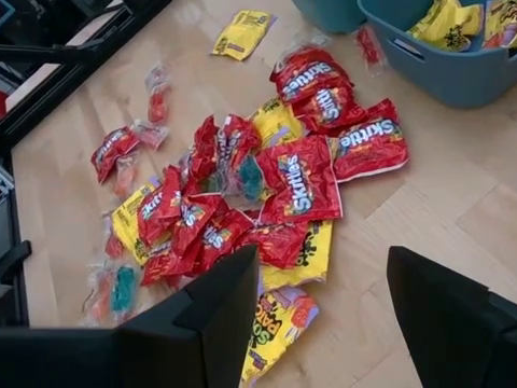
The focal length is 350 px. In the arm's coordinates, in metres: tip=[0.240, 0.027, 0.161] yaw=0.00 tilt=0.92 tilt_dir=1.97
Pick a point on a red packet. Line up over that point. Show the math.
Red packet: pixel (373, 146)
Spot straight below the gripper: (417, 320)
Offset right in the image ~ -0.015 m
Offset up in the image ~ 0.147 m
Image right, in the arm's axes = (cos(yaw), sin(yaw)) = (cos(0.00), sin(0.00)) = (1.000, 0.000)
Image up, in the arm's axes = (-sin(yaw), cos(yaw)) = (0.000, 1.000)
Move = offset right * image right + offset up * image up = -0.015 * (1.000, 0.000) + 0.147 * (0.000, 1.000) = (-0.015, 0.147) m
New position = tip + move = (0.240, 0.027) + (-0.015, 0.147) = (0.225, 0.174) m
Distance to move = sqrt((-0.015)**2 + 0.147**2) = 0.148 m
Lined up already (within 0.02 m)? 0.148 >= 0.02, so no
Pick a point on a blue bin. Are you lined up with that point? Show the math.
Blue bin: pixel (466, 79)
Spot straight below the gripper: (417, 320)
Offset right in the image ~ 0.066 m
Offset up in the image ~ 0.160 m
Image right, in the arm's axes = (cos(yaw), sin(yaw)) = (cos(0.00), sin(0.00)) = (1.000, 0.000)
Image up, in the arm's axes = (-sin(yaw), cos(yaw)) = (0.000, 1.000)
Move = offset right * image right + offset up * image up = 0.066 * (1.000, 0.000) + 0.160 * (0.000, 1.000) = (0.066, 0.160) m
New position = tip + move = (0.240, 0.027) + (0.066, 0.160) = (0.306, 0.187) m
Distance to move = sqrt(0.066**2 + 0.160**2) = 0.173 m
Lined up (within 0.02 m)? 0.173 >= 0.02, so no
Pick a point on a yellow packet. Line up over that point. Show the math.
Yellow packet: pixel (241, 36)
Spot straight below the gripper: (417, 320)
Offset right in the image ~ -0.171 m
Offset up in the image ~ 0.373 m
Image right, in the arm's axes = (cos(yaw), sin(yaw)) = (cos(0.00), sin(0.00)) = (1.000, 0.000)
Image up, in the arm's axes = (-sin(yaw), cos(yaw)) = (0.000, 1.000)
Move = offset right * image right + offset up * image up = -0.171 * (1.000, 0.000) + 0.373 * (0.000, 1.000) = (-0.171, 0.373) m
New position = tip + move = (0.240, 0.027) + (-0.171, 0.373) = (0.069, 0.400) m
Distance to move = sqrt((-0.171)**2 + 0.373**2) = 0.410 m
Lined up already (within 0.02 m)? 0.410 >= 0.02, so no
